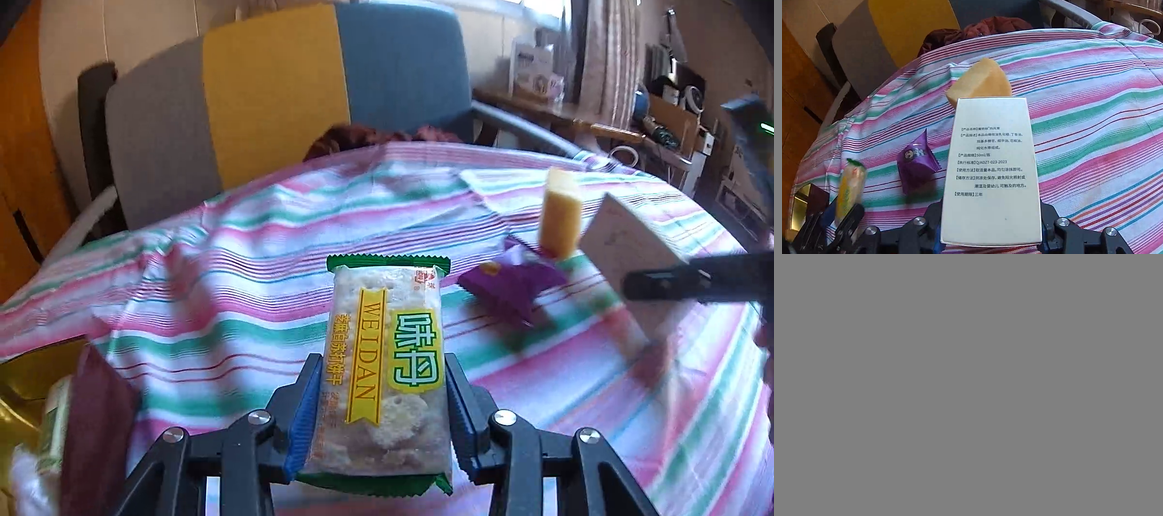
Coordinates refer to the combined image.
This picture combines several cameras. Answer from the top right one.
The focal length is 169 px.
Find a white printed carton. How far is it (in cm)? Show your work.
Pixel: (991, 172)
Edges: (946, 172), (1036, 171)
Span in pixels = sqrt((1036 - 946)**2 + (172 - 171)**2) = 90 px
Actual span ~ 4.9 cm
Distance from the camera = focal length * actual span / span in pixels = 169 * 4.9 / 90 = 9.2 cm
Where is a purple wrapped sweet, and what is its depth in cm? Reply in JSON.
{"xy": [918, 163], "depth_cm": 15.5}
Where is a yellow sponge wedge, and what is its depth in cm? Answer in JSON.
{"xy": [981, 83], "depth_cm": 15.1}
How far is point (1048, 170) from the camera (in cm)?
14.7
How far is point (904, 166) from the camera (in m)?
0.16
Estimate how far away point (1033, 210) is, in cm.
7.7
